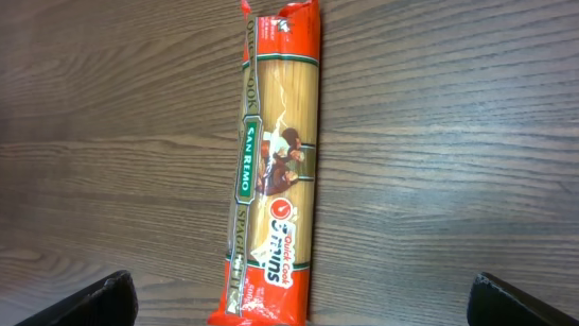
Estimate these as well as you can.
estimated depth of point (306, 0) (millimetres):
342
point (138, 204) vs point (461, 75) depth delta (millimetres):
151
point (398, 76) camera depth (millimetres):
297
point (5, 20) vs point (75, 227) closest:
point (75, 227)
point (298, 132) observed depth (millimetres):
300
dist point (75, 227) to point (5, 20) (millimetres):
398
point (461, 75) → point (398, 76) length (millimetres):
51
